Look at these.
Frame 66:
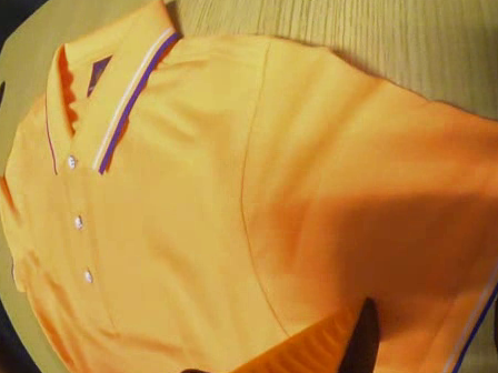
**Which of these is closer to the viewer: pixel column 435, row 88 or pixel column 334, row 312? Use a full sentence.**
Between pixel column 435, row 88 and pixel column 334, row 312, the lens is nearest to pixel column 435, row 88.

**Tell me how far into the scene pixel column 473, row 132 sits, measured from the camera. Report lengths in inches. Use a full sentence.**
Pixel column 473, row 132 lies at roughly 4.5 inches from the camera.

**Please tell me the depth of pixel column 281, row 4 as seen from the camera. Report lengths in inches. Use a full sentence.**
The camera sees pixel column 281, row 4 at a depth of 6.6 inches.

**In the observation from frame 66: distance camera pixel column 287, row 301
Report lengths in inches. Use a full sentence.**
Measured from the camera, pixel column 287, row 301 is 6.1 inches away.

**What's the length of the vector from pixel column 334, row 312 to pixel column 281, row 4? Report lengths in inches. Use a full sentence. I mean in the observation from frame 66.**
In the real scene, pixel column 334, row 312 and pixel column 281, row 4 are separated by 6.7 inches, point to point.

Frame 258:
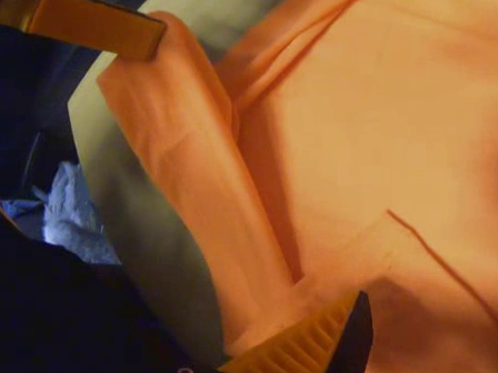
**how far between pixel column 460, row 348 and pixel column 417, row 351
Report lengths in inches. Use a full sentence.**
The actual distance between pixel column 460, row 348 and pixel column 417, row 351 is close to 0.7 inches.

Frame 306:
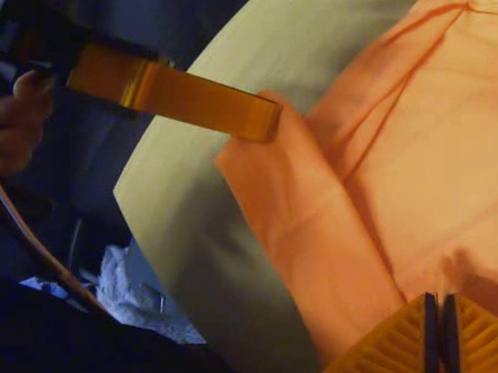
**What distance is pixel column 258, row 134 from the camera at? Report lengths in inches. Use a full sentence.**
By my estimate, pixel column 258, row 134 is 9.5 inches from the camera.

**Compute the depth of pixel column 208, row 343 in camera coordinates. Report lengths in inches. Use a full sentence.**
The range from the camera to pixel column 208, row 343 is 10.5 inches.

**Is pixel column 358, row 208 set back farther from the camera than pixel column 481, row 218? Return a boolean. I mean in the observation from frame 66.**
True

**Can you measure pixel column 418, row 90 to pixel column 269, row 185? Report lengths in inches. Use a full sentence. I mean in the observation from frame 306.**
Pixel column 418, row 90 and pixel column 269, row 185 sit about 4.8 inches from each other.

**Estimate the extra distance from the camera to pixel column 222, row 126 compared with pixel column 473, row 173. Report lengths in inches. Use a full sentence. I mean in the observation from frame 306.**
Behind pixel column 473, row 173, at a greater camera distance, sits pixel column 222, row 126, by 3.0 inches.

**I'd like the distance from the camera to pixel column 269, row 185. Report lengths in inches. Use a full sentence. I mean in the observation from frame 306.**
By my estimate, pixel column 269, row 185 is 9.4 inches from the camera.

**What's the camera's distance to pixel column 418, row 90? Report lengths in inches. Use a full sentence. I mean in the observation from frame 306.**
By my estimate, pixel column 418, row 90 is 7.9 inches from the camera.

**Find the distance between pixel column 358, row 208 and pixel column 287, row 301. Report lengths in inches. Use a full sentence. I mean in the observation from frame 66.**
The vector from pixel column 358, row 208 to pixel column 287, row 301 has a length of 2.3 inches.

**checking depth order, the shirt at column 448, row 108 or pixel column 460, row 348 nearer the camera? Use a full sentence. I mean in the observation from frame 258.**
Between the shirt at column 448, row 108 and pixel column 460, row 348, the one that comes first in depth is pixel column 460, row 348.

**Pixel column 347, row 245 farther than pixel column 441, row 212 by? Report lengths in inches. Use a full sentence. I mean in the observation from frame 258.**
The distance from the camera to pixel column 347, row 245 minus the distance to pixel column 441, row 212 comes out to 0.9 inches.

